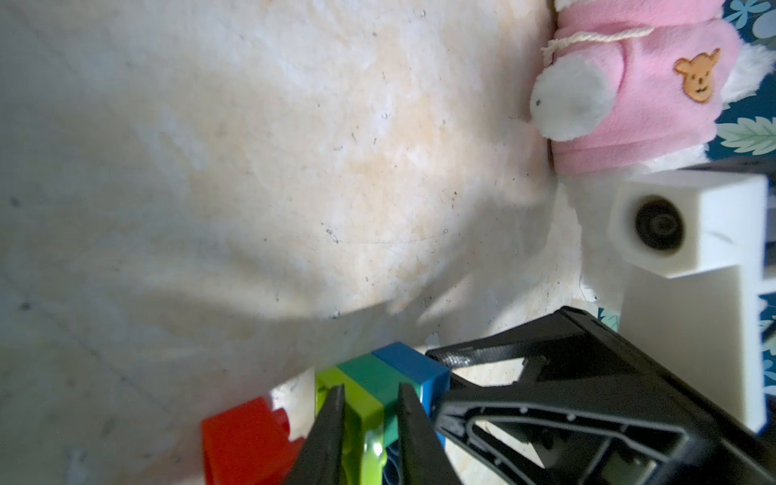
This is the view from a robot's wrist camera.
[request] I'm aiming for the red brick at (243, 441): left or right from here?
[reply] Left for the red brick at (243, 441).
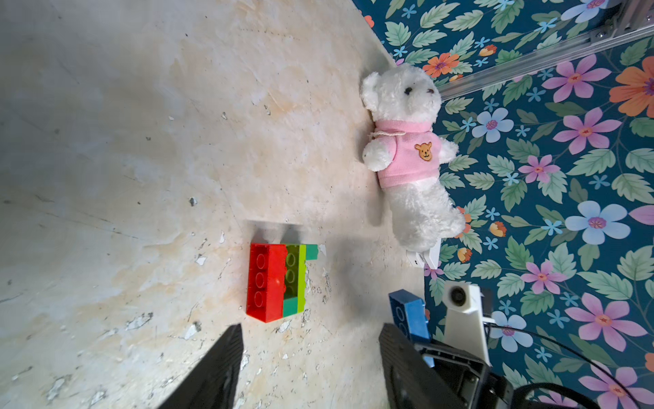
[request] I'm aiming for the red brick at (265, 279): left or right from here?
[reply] Left for the red brick at (265, 279).
